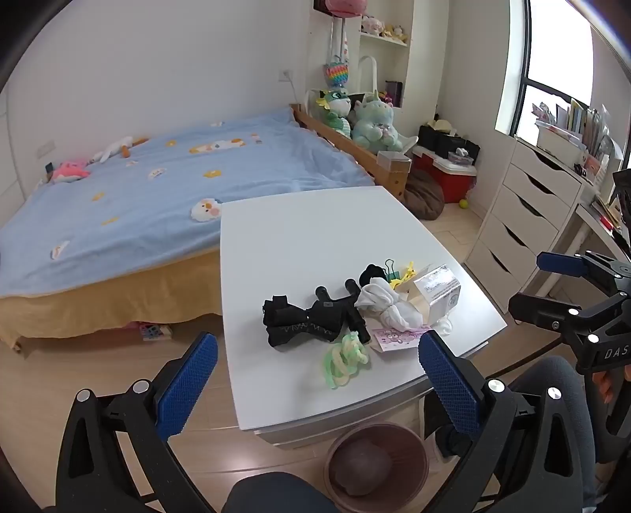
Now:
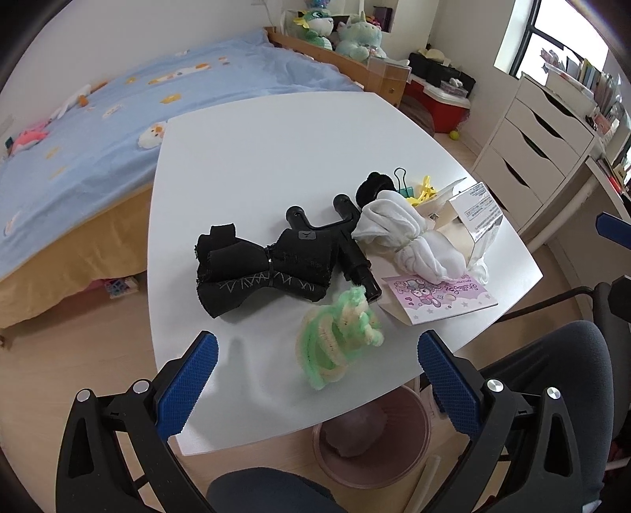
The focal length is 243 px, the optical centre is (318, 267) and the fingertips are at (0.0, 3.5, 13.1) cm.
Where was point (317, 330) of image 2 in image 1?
[331, 354]
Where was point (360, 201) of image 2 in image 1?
[362, 283]
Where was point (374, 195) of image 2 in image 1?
[369, 279]
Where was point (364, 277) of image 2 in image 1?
[360, 329]
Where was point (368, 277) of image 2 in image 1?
[363, 329]
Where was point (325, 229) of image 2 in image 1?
[339, 301]
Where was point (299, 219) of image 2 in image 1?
[324, 294]
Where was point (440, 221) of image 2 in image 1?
[411, 294]
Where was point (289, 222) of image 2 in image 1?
[317, 296]
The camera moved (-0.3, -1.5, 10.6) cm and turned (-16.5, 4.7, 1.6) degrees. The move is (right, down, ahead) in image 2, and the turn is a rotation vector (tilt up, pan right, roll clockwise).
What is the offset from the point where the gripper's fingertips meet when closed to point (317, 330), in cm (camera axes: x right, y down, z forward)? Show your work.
In image 1: (331, 354)
Lens distortion: too large to triangulate
Depth ≈ 11.2 cm
Right of the camera = (x - centre x) × depth / focal length = (317 - 318) × 11.2 / 243 = 0.0 cm
Down from the camera = (y - centre y) × depth / focal length = (330 - 267) × 11.2 / 243 = 2.9 cm
From the fingertips = (right, down, depth) - fingertips = (0.0, 2.9, 11.2) - (0.0, 3.5, 13.1) = (0.0, -0.6, -1.9) cm
Between the fingers? yes
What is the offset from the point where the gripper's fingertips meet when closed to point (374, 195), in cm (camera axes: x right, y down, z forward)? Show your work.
In image 1: (369, 279)
Lens distortion: small
Without the rotation = (369, 279) rotated by (16.5, -4.7, -1.6) degrees = (349, 207)
Shift in x = 349 - 374 = -25 px
Pixels from centre = 349 - 318 = 31 px
Depth = (focal length × move right - pixels from centre × move ahead) / shift = (243 × (-0.3) - 31 × 10.6) / (-25) = (-72.9 - 328.6) / (-25) = -401.5 / (-25) = 16.1 cm
Right of the camera ≈ 3.9 cm
Down from the camera ≈ -5.1 cm
From the fingertips = (right, down, depth) - fingertips = (3.9, -5.1, 16.1) - (0.0, 3.5, 13.1) = (3.9, -8.6, 3.0) cm
Between the fingers? no
